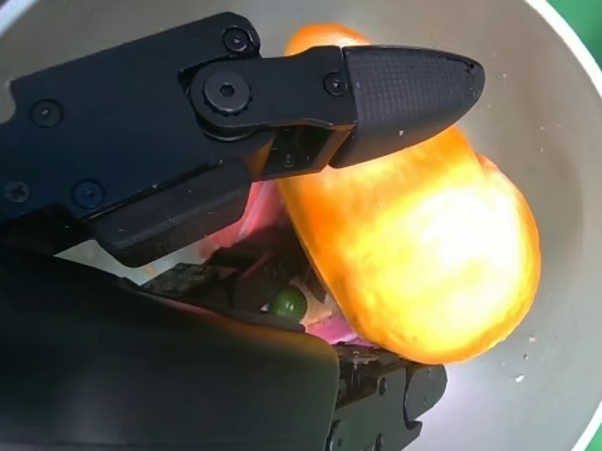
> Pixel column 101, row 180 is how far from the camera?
7.0 centimeters.
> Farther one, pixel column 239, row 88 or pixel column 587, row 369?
Pixel column 587, row 369.
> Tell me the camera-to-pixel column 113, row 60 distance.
7.3 centimeters.
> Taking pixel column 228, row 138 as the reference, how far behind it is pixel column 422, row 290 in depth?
4.6 centimeters.
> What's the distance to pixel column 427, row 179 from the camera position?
12.1 centimeters.
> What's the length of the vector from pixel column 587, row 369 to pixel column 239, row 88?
15.7 centimeters.
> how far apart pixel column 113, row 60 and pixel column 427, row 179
7.7 centimeters.
